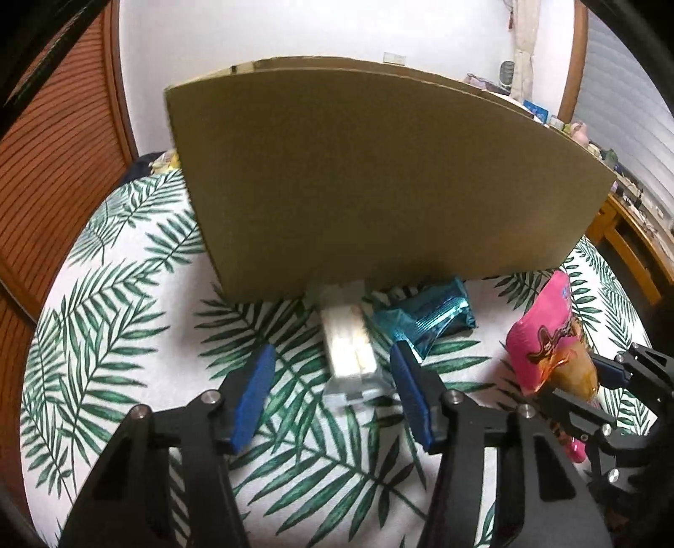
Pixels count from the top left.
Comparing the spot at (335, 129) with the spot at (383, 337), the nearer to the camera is the spot at (335, 129).
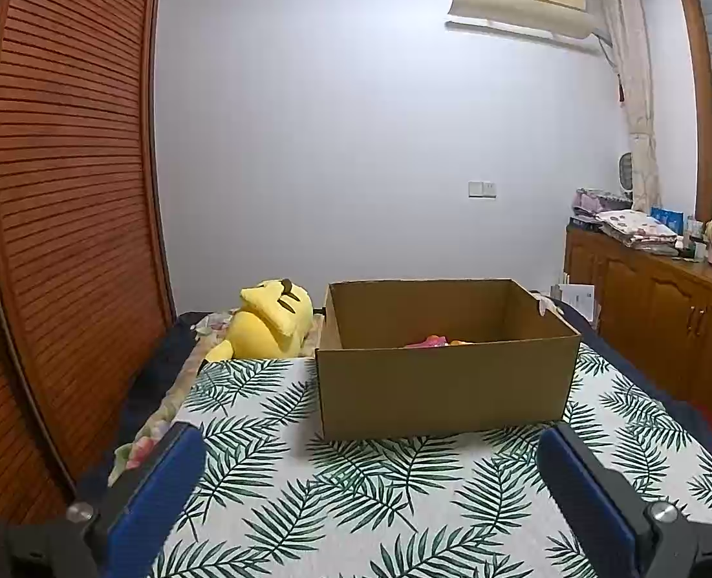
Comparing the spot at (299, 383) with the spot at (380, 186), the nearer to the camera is the spot at (299, 383).
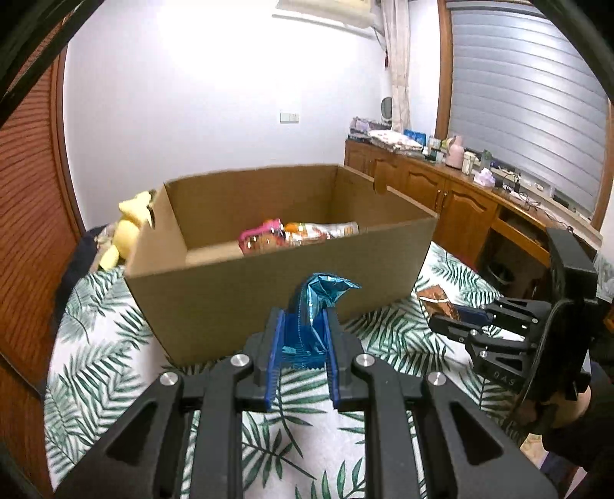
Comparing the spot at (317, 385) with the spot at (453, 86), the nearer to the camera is the spot at (317, 385).
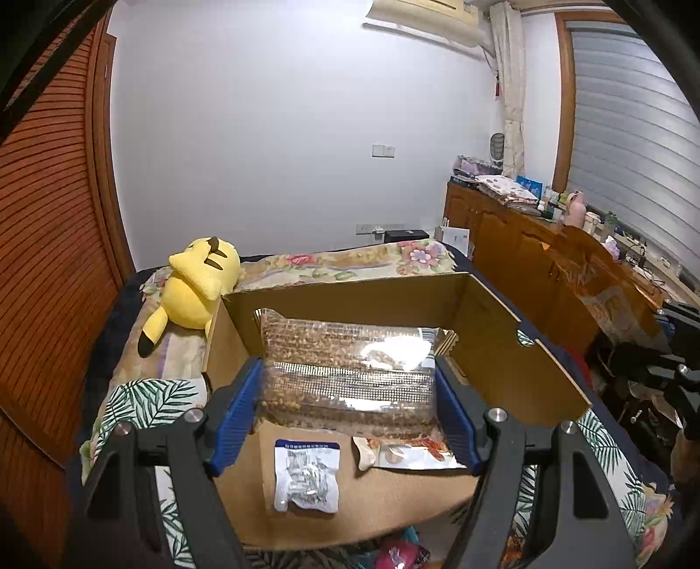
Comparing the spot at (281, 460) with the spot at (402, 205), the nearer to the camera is the spot at (281, 460).
